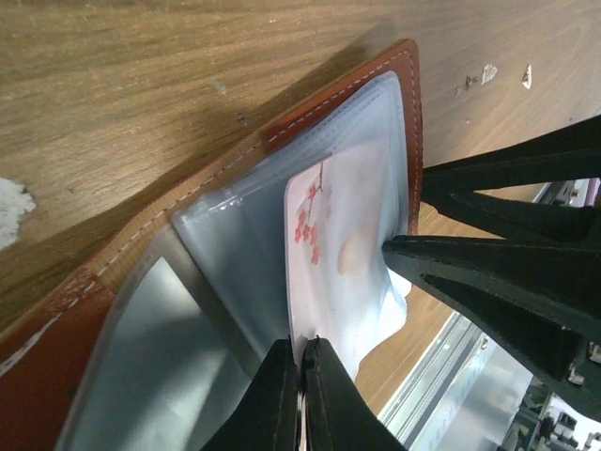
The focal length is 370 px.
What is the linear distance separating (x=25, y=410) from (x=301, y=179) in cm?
6.5

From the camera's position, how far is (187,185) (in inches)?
2.86

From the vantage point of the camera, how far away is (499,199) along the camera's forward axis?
5.47 inches

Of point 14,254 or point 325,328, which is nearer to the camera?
point 14,254

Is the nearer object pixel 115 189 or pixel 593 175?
pixel 115 189

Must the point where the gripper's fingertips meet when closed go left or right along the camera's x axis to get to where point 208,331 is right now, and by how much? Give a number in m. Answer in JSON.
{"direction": "left", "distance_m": 0.022}

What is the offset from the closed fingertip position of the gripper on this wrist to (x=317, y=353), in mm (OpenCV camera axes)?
(3, -7, -14)

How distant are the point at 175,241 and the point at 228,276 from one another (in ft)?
0.05

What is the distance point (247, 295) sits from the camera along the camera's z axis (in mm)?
89

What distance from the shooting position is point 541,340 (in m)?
0.12

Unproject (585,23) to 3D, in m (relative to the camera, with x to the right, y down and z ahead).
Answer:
(0.219, -0.157, 0.280)

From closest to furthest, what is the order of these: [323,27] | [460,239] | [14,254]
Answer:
[14,254]
[323,27]
[460,239]

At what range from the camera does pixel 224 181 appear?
0.08 m

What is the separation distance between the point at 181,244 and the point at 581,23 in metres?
0.34

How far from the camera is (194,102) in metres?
0.07

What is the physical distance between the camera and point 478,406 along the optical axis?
0.38 m

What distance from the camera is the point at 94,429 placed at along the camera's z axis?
7.0 centimetres

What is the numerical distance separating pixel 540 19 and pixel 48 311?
0.26 meters

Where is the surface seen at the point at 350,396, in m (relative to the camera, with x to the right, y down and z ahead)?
(0.009, 0.029, 0.063)

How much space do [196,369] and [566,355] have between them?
0.11 meters

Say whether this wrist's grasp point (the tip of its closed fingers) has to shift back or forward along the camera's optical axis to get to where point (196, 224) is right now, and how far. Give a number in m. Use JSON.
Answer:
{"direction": "back", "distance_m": 0.021}

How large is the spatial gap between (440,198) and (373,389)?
9.7 centimetres

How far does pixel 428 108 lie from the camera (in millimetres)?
139

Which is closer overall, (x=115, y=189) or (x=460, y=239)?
(x=115, y=189)

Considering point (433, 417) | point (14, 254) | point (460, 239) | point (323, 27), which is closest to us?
point (14, 254)

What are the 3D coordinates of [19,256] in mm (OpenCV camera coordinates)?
(-44, 4, 57)

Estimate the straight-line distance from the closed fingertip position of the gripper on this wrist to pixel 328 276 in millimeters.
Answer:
23
